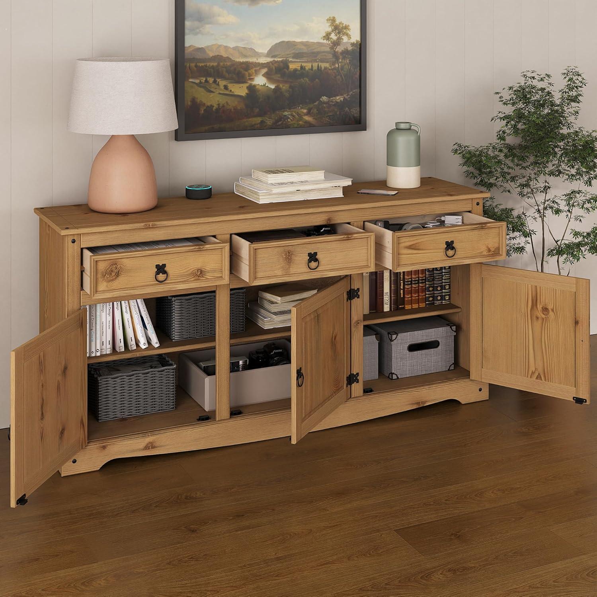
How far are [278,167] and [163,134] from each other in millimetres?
465

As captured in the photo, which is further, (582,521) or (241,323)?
(241,323)

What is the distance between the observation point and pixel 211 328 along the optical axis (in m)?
2.98

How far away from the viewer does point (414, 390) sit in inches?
128

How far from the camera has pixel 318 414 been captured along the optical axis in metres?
2.88

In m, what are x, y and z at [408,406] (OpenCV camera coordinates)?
(0.43, 0.42, 3.24)

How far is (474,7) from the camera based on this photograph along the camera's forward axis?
351 centimetres

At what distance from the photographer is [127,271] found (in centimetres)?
258

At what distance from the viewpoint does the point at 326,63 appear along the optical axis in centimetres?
329

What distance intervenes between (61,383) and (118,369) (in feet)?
1.45

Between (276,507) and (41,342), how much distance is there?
0.85 meters

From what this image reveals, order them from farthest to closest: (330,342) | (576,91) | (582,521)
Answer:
1. (576,91)
2. (330,342)
3. (582,521)

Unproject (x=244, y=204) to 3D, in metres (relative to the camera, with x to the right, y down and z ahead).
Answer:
(-0.19, -0.33, 2.91)

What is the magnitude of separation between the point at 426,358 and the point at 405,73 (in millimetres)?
1176

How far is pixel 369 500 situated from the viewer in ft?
8.45

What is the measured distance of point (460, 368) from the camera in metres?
3.44

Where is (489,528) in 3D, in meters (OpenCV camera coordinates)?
(0.55, 0.67, 2.41)

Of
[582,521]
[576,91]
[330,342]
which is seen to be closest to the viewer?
[582,521]

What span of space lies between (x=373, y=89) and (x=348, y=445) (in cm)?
145

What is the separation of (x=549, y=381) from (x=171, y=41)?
1.88 metres

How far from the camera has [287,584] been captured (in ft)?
7.04

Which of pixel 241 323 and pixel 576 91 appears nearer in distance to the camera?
pixel 241 323

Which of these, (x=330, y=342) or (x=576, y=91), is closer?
(x=330, y=342)
